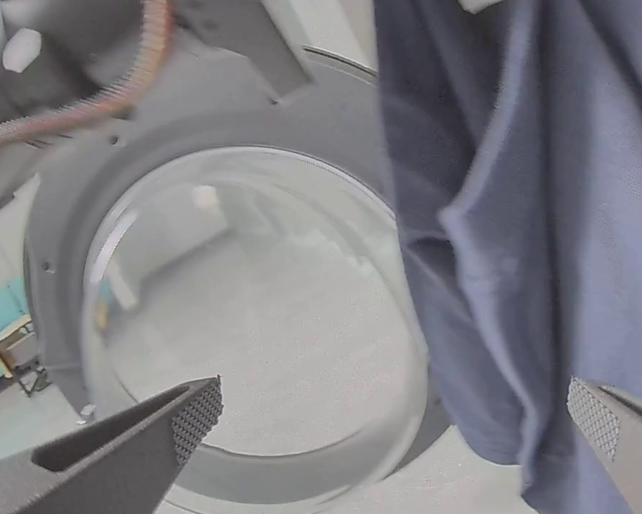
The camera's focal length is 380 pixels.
camera distance difference the surface at (94, 269) vs the surface at (213, 70) (inches) = 1.8
the surface at (206, 323) camera depth (inches) = 12.5
which farther the surface at (311, 276) vs the surface at (288, 453) = surface at (288, 453)
the surface at (236, 135) depth estimate (inches) = 10.8
the surface at (286, 288) camera distance (inches) = 12.2
